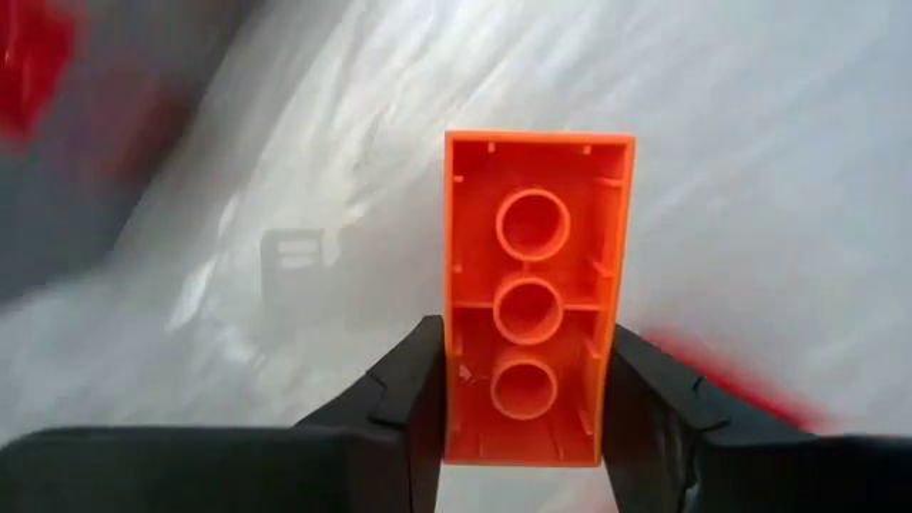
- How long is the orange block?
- about 61 millimeters
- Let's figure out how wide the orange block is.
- about 30 millimeters
